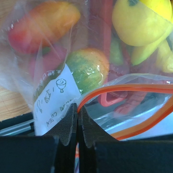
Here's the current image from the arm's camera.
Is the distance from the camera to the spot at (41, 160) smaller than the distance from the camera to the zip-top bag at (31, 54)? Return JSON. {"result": true}
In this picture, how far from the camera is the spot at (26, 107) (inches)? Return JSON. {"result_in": 12.8}
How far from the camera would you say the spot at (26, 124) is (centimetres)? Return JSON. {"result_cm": 34.9}
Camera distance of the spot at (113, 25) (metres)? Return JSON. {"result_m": 0.226}
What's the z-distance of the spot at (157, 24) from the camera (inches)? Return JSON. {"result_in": 8.3}
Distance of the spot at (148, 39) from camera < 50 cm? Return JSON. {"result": true}
